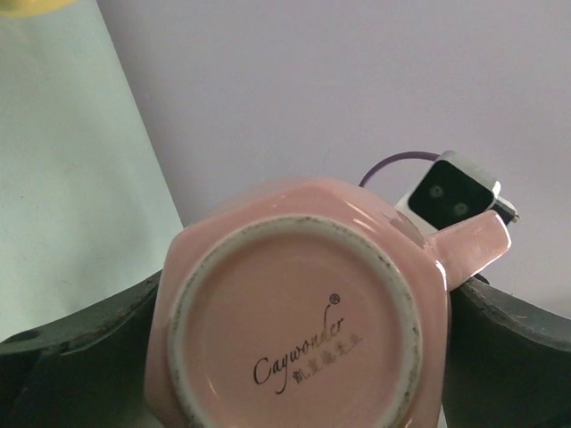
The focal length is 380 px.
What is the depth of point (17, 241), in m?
0.416
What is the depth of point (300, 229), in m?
0.071
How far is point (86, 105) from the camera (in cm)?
56.5
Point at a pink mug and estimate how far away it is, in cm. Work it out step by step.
Location: (299, 341)
Opposite edges: (156, 303), (448, 303)
Apparent size = 448 − 156 = 292 px
Physical size ≈ 5.8 cm
Distance from the camera = focal length × physical size ÷ apparent size = 380 × 5.8 ÷ 292 = 7.5 cm
